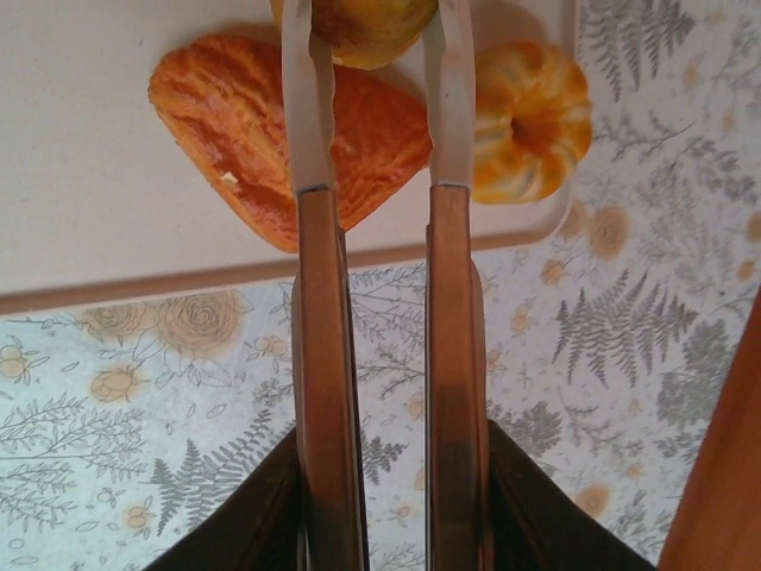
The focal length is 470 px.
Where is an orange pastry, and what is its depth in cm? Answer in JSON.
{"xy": [532, 94], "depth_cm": 24.6}
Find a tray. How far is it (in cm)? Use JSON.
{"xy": [112, 217], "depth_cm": 22.2}
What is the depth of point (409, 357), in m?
0.303
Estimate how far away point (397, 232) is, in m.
0.279
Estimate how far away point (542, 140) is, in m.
0.255
